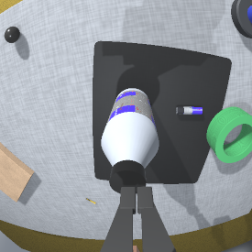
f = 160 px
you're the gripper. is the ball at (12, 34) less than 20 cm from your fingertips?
Nope.
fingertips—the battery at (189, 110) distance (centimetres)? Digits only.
20.9
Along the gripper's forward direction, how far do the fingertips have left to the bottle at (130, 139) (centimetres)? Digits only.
4.4
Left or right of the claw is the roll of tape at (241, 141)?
right
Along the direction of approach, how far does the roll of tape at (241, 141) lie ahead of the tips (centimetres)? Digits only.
17.3
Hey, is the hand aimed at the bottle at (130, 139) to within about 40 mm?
Yep.
